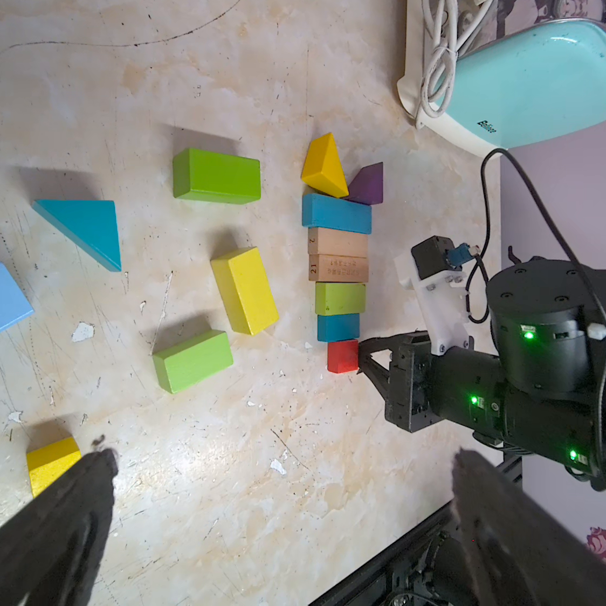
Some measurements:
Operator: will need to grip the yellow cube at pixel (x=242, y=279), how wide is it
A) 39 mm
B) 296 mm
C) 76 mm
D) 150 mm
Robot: A) 39 mm
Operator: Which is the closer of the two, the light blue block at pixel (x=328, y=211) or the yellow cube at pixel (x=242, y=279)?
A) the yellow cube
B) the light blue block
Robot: A) the yellow cube
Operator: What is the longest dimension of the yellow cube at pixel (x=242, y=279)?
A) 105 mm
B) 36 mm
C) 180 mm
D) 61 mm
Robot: D) 61 mm
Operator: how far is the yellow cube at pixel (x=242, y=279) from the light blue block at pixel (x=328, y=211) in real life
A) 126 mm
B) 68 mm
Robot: A) 126 mm
